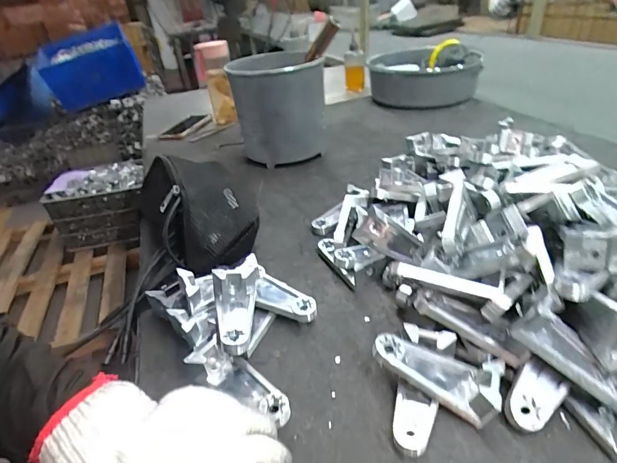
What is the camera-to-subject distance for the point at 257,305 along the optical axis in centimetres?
40.6

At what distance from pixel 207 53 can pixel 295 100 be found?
388mm

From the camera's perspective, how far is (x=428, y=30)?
2302 mm

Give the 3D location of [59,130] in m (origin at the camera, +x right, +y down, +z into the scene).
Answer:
(-1.523, -0.620, 2.358)

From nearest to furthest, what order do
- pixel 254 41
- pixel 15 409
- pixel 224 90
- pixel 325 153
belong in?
pixel 15 409 → pixel 325 153 → pixel 224 90 → pixel 254 41

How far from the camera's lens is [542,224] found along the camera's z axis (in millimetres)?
415

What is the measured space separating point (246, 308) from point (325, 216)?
203 millimetres

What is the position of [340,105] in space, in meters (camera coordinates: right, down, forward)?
(0.086, -0.340, 1.038)

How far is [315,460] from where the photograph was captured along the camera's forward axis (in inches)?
11.15

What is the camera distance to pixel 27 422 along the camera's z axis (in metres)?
0.23

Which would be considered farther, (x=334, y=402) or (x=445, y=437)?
(x=334, y=402)

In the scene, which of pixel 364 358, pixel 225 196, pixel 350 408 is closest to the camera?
pixel 350 408

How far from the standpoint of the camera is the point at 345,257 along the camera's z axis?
17.33 inches

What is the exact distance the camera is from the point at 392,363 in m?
0.31

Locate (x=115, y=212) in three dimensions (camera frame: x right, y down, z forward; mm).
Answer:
(-836, -80, 1667)

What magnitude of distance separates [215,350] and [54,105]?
2565 mm

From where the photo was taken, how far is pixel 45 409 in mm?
232

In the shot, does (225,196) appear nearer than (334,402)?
No

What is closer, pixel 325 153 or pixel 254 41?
pixel 325 153

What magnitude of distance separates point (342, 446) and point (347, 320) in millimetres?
128

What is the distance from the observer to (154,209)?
0.58 m

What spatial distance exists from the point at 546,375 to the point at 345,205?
0.975 ft

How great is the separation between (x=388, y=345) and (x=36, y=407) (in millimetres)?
248
